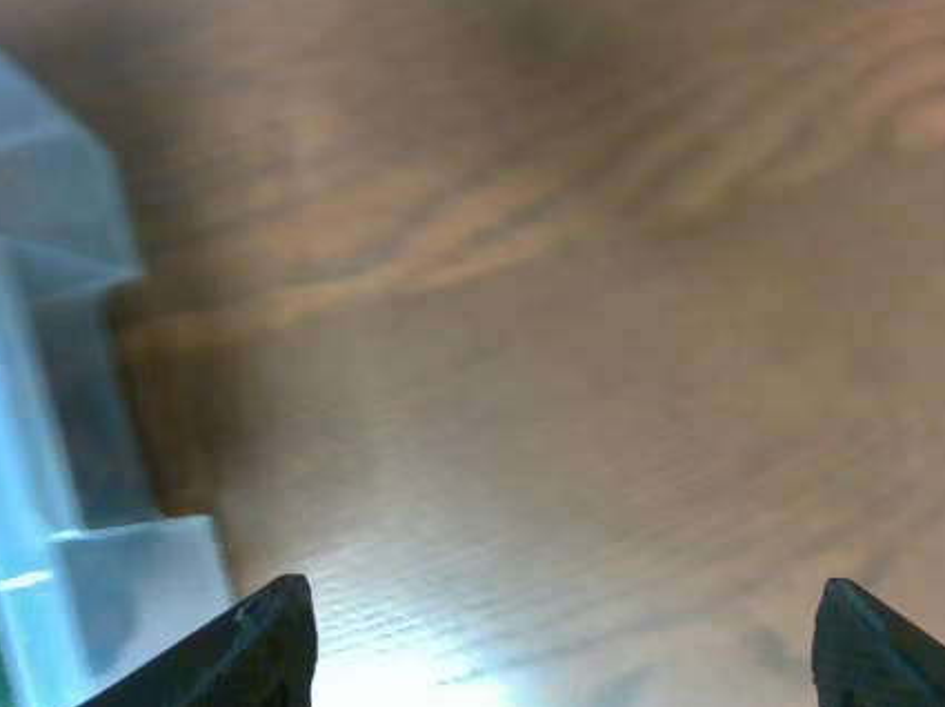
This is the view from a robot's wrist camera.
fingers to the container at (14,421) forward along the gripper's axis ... 7.9 cm
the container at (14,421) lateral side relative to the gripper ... Left
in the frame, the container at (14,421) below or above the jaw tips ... Above
